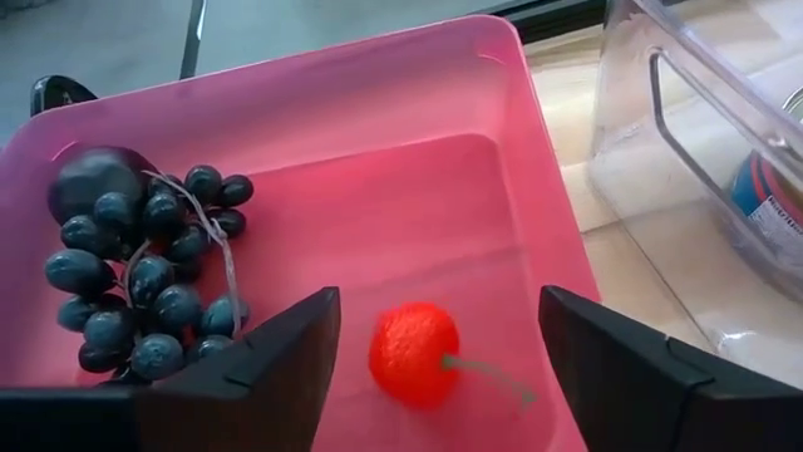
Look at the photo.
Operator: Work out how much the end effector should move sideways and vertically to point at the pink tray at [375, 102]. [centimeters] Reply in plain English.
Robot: Translate 2.7 cm left and 4.5 cm up.
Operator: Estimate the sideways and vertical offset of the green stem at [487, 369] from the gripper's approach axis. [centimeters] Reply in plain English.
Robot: The gripper should go 2.5 cm right and 6.1 cm down.
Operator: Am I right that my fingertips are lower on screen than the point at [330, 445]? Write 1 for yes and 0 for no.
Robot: 0.
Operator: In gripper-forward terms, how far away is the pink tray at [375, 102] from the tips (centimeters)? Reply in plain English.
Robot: 13.4 cm forward.
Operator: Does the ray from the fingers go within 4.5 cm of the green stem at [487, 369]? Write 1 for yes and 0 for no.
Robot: 0
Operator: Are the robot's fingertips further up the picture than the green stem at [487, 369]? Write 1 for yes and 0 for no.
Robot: 1.
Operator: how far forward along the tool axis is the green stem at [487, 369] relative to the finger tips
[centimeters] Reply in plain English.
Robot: 4.7 cm more.
